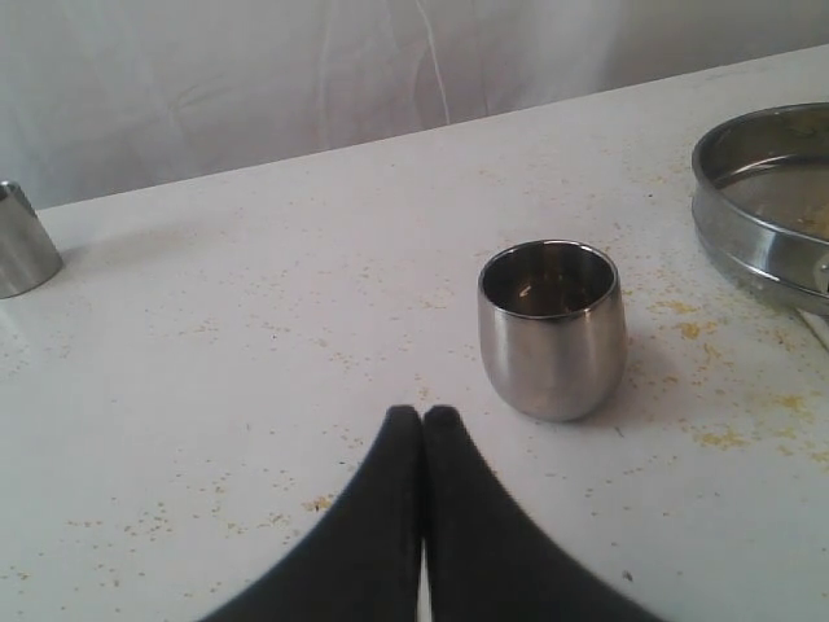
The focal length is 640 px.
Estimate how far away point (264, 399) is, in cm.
37.6
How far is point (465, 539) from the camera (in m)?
0.074
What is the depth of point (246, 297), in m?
0.479
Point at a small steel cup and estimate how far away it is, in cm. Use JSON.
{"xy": [548, 369], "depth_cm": 29.5}
